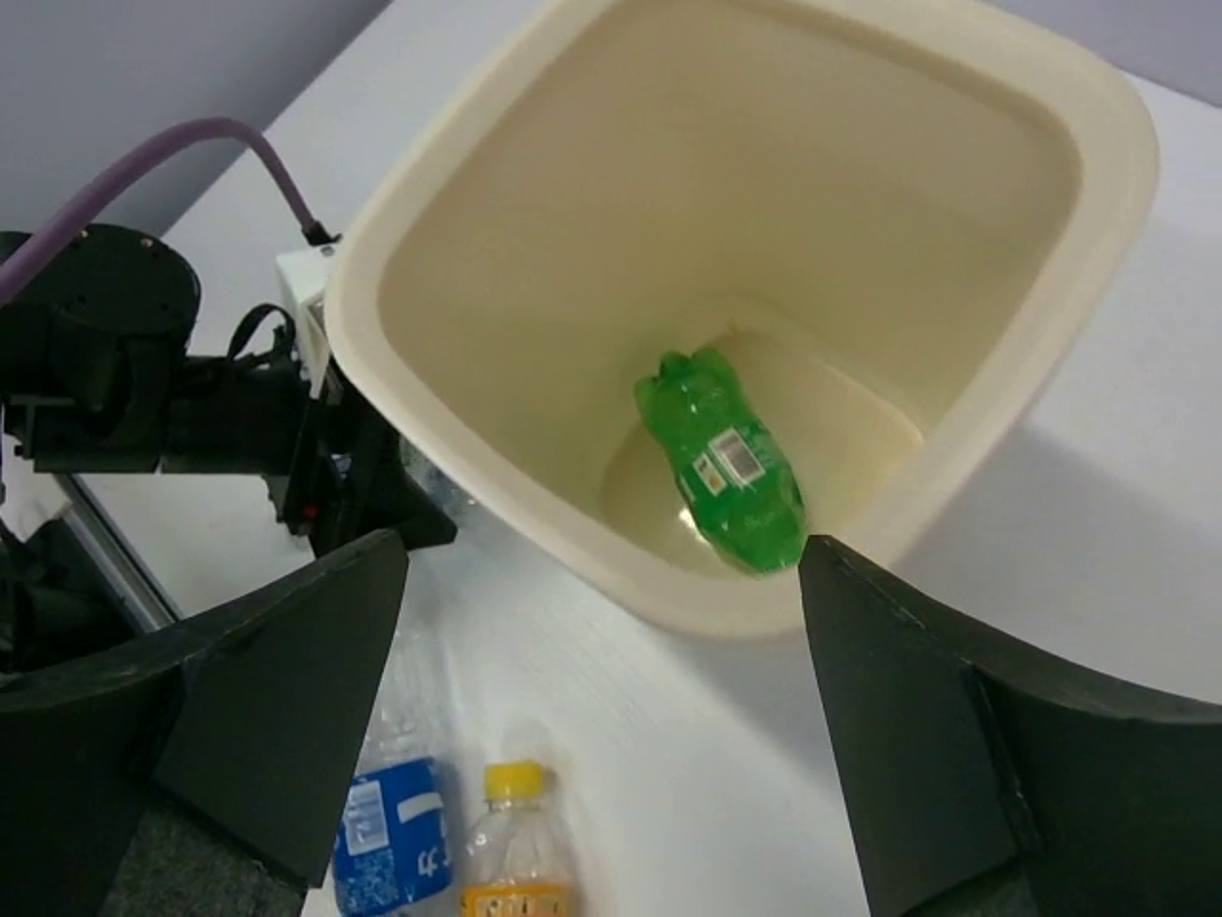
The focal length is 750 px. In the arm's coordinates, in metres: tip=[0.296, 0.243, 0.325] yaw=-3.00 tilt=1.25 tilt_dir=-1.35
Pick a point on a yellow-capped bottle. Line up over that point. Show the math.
Yellow-capped bottle: at (520, 868)
Where the gripper would land: (649, 592)
Error right in the image ≈ -0.129 m
Error up in the image ≈ -0.103 m
Image right, in the arm's axes = (cos(yaw), sin(yaw)) = (cos(-3.00), sin(-3.00)) = (-0.990, -0.141)
Image up, in the arm's axes = (-sin(yaw), cos(yaw)) = (0.141, -0.990)
Move = error right × image right + error up × image up = -0.129 × (-0.990, -0.141) + (-0.103) × (0.141, -0.990) = (0.113, 0.120) m
Goal = tip + move = (0.296, 0.243) + (0.113, 0.120) = (0.409, 0.363) m
Length of the move = √(0.113² + 0.120²) = 0.165 m
Lined up before moving (within 0.02 m)? 0.165 ≥ 0.02, so no
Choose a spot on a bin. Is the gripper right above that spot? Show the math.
Bin: at (884, 199)
Where the gripper would land: (649, 592)
Error right in the image ≈ 0.083 m
Error up in the image ≈ 0.172 m
Image right, in the arm's axes = (cos(yaw), sin(yaw)) = (cos(-3.00), sin(-3.00)) = (-0.990, -0.141)
Image up, in the arm's axes = (-sin(yaw), cos(yaw)) = (0.141, -0.990)
Move = error right × image right + error up × image up = 0.083 × (-0.990, -0.141) + 0.172 × (0.141, -0.990) = (-0.058, -0.182) m
Goal = tip + move = (0.296, 0.243) + (-0.058, -0.182) = (0.238, 0.061) m
Length of the move = √((-0.058)² + (-0.182)²) = 0.191 m
Lined up (within 0.02 m)? 0.191 ≥ 0.02, so no
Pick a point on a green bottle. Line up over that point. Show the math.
Green bottle: at (736, 478)
Where the gripper would land: (649, 592)
Error right in the image ≈ 0.006 m
Error up in the image ≈ 0.093 m
Image right, in the arm's axes = (cos(yaw), sin(yaw)) = (cos(-3.00), sin(-3.00)) = (-0.990, -0.141)
Image up, in the arm's axes = (-sin(yaw), cos(yaw)) = (0.141, -0.990)
Move = error right × image right + error up × image up = 0.006 × (-0.990, -0.141) + 0.093 × (0.141, -0.990) = (0.007, -0.093) m
Goal = tip + move = (0.296, 0.243) + (0.007, -0.093) = (0.303, 0.150) m
Length of the move = √(0.007² + (-0.093)²) = 0.093 m
Lined up before moving (within 0.02 m)? 0.093 ≥ 0.02, so no
